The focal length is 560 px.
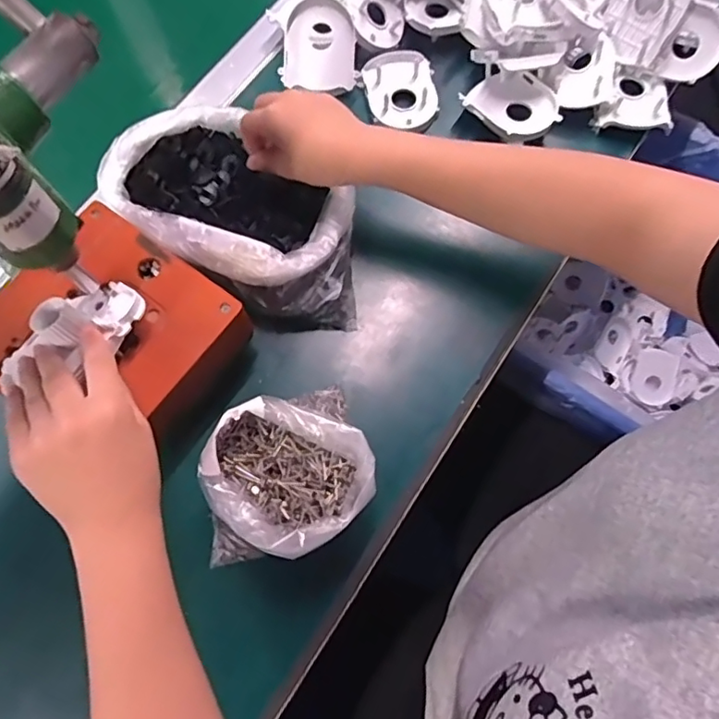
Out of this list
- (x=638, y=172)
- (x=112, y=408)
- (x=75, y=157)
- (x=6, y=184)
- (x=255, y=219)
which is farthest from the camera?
(x=75, y=157)

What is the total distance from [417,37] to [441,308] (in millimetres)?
274

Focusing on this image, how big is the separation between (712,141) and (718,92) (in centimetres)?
60.3

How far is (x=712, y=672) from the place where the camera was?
0.776 ft

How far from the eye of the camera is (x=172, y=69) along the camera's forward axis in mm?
1035

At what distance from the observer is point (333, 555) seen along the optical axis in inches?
16.74

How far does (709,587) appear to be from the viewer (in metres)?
0.26

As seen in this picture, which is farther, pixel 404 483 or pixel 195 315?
pixel 404 483

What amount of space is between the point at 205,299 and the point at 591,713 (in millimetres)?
332

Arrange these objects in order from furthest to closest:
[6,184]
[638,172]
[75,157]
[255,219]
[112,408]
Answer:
[75,157], [255,219], [638,172], [112,408], [6,184]

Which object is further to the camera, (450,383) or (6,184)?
(450,383)

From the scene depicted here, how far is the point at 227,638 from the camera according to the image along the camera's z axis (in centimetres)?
37.9

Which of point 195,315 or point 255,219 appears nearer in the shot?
point 195,315

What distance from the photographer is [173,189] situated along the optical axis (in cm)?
47.7

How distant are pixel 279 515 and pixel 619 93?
470mm

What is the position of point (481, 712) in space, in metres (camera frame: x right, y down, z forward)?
(0.066, 0.191, 0.301)

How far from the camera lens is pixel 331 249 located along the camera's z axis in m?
0.45

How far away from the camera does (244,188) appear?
486 mm

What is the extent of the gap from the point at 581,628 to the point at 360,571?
161 mm

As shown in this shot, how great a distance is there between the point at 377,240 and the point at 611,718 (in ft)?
1.28

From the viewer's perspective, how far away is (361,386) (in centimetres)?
46.4

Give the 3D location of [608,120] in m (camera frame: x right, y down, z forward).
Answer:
(0.225, -0.216, 0.507)

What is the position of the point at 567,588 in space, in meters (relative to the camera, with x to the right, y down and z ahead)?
(0.124, 0.136, 0.332)
